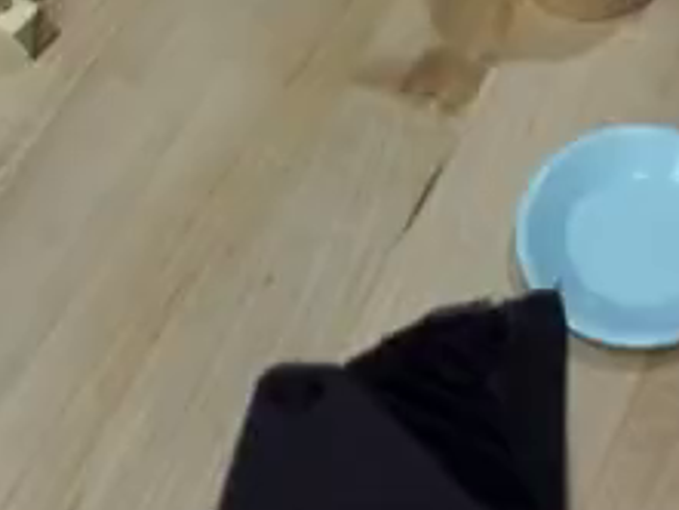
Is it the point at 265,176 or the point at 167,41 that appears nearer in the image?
the point at 265,176

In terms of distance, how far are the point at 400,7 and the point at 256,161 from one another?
3.13 inches

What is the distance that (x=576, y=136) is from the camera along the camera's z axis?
0.38m

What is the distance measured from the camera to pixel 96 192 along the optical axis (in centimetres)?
40.7

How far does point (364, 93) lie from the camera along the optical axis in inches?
15.84

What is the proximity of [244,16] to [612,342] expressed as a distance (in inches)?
7.47

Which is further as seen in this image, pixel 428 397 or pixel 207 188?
pixel 207 188

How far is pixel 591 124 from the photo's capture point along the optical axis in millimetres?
378

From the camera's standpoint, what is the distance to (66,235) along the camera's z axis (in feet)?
1.32

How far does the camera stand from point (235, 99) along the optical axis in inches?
16.25

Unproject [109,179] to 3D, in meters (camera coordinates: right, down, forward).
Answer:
(-0.077, -0.026, 0.408)

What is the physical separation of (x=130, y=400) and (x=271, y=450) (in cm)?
24.4

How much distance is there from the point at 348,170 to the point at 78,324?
0.10 metres

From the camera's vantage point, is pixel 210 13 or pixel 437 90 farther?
pixel 210 13

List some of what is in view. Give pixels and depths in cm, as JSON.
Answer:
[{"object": "blue plate", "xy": [640, 235], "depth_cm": 35.2}]

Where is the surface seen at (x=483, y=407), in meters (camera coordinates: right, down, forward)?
(0.018, 0.019, 0.138)

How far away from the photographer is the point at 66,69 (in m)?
0.43

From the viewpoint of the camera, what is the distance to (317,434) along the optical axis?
0.13m
